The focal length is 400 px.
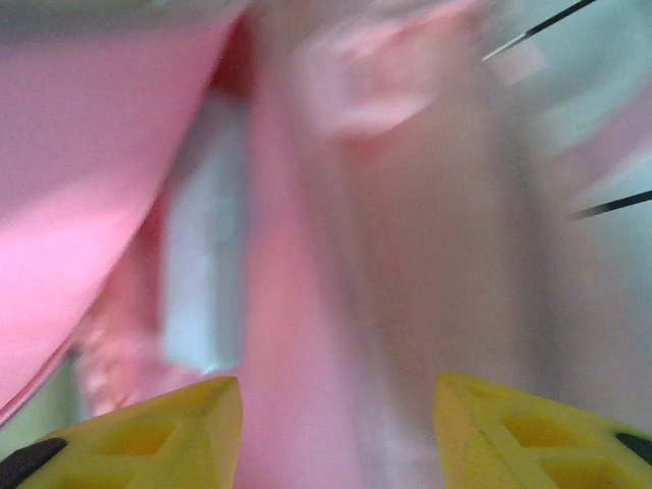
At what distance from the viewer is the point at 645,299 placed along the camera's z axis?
172mm

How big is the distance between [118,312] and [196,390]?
10.83 inches

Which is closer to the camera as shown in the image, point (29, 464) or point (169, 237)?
point (29, 464)

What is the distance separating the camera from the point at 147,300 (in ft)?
1.019

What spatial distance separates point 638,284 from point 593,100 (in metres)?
0.088

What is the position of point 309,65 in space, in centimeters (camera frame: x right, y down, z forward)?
(-0.8, -9.3, 20.3)

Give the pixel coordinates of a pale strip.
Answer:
(204, 275)

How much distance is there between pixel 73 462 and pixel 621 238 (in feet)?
0.692

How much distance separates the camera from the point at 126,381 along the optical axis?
0.300m

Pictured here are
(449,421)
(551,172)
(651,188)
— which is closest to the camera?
(449,421)

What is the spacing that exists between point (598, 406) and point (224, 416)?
178 mm

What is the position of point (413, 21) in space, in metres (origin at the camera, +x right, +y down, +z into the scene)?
(0.040, -0.103, 0.181)

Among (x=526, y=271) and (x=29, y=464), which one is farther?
(x=526, y=271)

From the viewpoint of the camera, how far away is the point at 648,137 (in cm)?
17.5

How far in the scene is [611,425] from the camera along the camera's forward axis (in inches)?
2.56

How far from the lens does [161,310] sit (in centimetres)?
30.0

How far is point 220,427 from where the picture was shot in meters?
0.079

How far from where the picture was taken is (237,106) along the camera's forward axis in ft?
0.788
